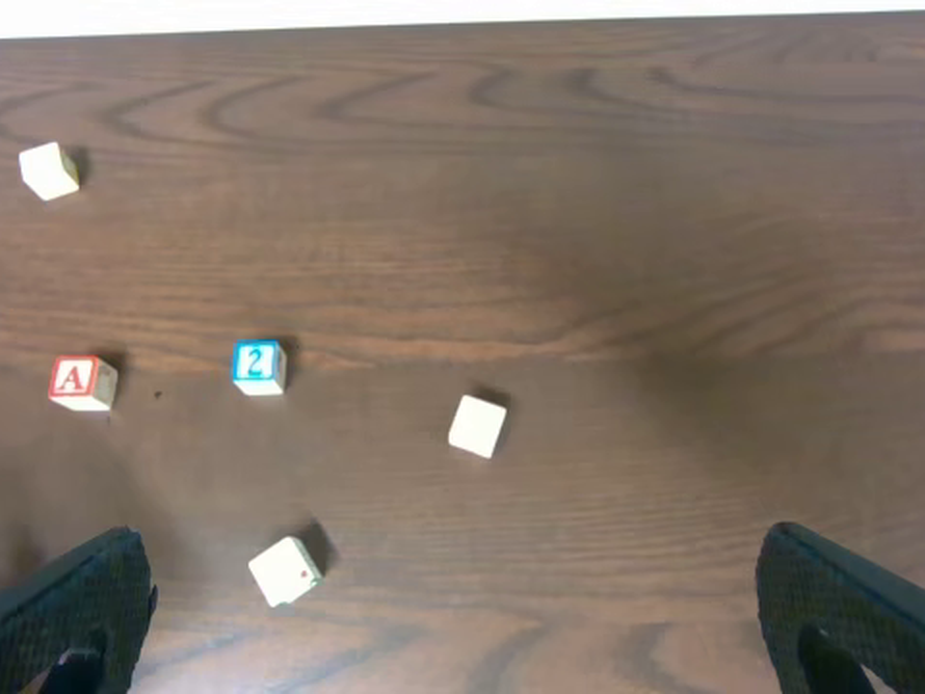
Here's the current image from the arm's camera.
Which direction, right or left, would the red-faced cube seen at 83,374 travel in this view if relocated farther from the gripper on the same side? left
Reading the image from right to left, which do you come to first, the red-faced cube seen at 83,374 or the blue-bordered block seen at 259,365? the blue-bordered block
